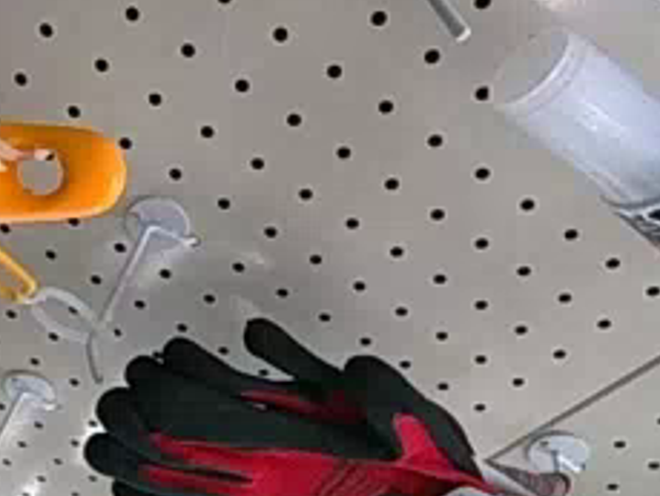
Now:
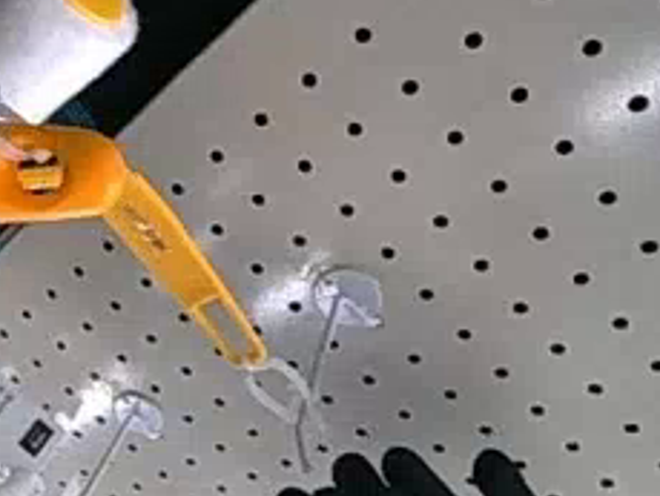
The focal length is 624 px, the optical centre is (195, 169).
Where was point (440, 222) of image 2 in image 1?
[207, 132]
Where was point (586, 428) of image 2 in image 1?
[404, 290]
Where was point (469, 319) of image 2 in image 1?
[268, 217]
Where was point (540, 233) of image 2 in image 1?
[293, 120]
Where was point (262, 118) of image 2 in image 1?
[21, 78]
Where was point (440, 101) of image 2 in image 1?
[162, 21]
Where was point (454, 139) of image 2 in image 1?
[188, 51]
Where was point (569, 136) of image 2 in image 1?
[280, 23]
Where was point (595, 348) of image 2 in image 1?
[383, 214]
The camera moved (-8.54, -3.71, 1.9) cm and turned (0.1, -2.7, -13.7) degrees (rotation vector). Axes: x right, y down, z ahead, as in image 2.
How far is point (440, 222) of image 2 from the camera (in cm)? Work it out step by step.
Same point in image 1: (207, 132)
Lens distortion: small
Corrected for the turn = (207, 132) rotated by (-0.1, 2.7, 13.7) degrees = (245, 140)
Parallax in x = 245 - 440 = -195 px
Pixels from centre = 245 - 195 = 50 px
Depth = (focal length * move right - pixels from centre * move ahead) / parallax = (624 * (-8.54) - 50 * 1.9) / (-195) = (-5328.96 - 95) / (-195) = -5423.96 / (-195) = 27.8 cm
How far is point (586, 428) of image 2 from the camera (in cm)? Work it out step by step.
Same point in image 1: (404, 290)
Lens distortion: small
Corrected for the turn = (404, 290) rotated by (-0.1, 2.7, 13.7) degrees = (401, 343)
Parallax in x = 401 - 586 = -185 px
Pixels from centre = 401 - 195 = 206 px
Depth = (focal length * move right - pixels from centre * move ahead) / parallax = (624 * (-8.54) - 206 * 1.9) / (-185) = (-5328.96 - 391.4) / (-185) = -5720.36 / (-185) = 30.9 cm
